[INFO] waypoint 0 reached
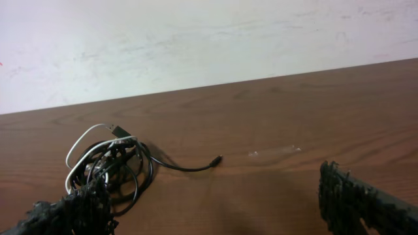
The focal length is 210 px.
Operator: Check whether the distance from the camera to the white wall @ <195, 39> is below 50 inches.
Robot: Yes.
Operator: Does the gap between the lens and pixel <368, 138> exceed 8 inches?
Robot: Yes.
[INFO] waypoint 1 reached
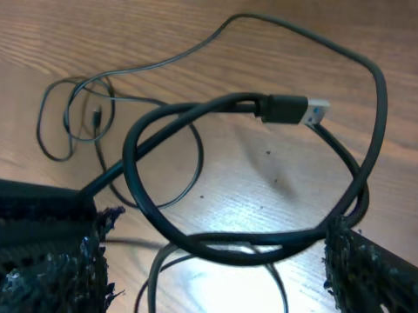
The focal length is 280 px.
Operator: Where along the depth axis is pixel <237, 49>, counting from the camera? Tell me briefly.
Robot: I'd estimate 13.4 inches.
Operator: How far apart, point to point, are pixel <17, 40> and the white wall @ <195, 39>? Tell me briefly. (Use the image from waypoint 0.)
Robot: Straight line: 19.9 inches.
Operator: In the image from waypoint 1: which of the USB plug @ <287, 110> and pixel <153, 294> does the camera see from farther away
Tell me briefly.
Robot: My answer is pixel <153, 294>.
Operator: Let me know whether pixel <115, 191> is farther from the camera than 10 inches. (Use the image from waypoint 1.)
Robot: Yes.
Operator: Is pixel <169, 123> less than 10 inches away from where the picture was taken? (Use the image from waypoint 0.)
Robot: No.
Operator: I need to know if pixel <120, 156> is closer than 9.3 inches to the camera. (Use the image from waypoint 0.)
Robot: No.
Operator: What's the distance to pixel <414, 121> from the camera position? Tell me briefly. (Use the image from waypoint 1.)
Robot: It's about 10.4 inches away.
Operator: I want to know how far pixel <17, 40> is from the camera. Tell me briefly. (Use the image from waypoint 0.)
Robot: 23.3 inches from the camera.
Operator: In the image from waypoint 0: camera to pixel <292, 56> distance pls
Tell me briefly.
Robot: The camera is 22.2 inches from pixel <292, 56>.
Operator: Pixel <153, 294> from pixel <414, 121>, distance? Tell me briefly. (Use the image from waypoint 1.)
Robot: That's roughly 15.1 inches.
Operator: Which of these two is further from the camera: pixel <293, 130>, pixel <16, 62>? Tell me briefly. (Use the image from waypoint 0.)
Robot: That's pixel <16, 62>.
